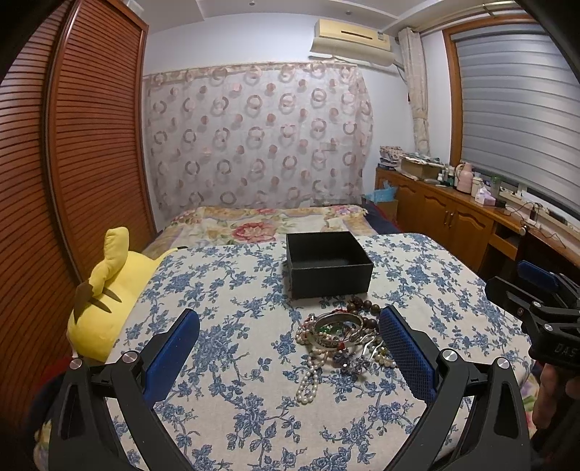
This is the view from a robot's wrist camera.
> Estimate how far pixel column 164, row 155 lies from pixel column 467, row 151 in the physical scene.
around 288.0 cm
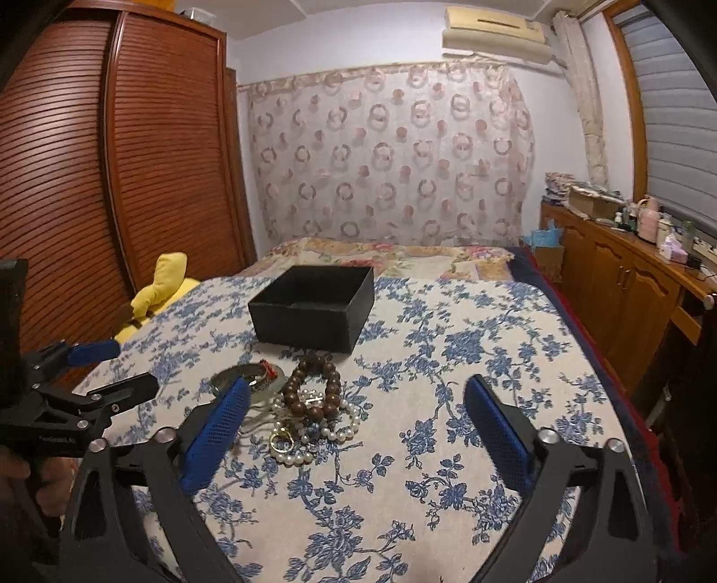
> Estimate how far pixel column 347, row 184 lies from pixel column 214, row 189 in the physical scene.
around 116.9 cm
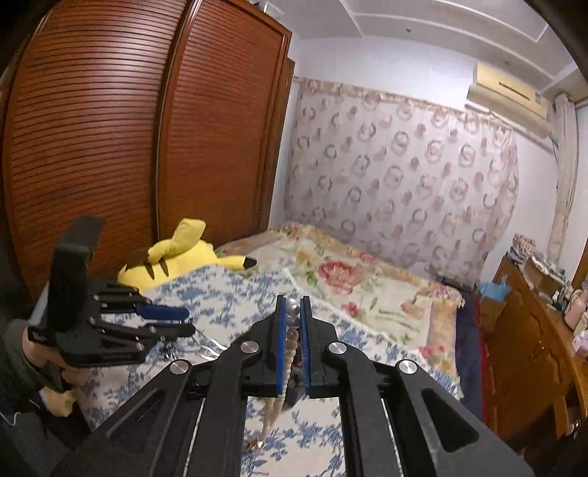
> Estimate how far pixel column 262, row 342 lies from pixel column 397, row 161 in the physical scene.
around 209.0 cm
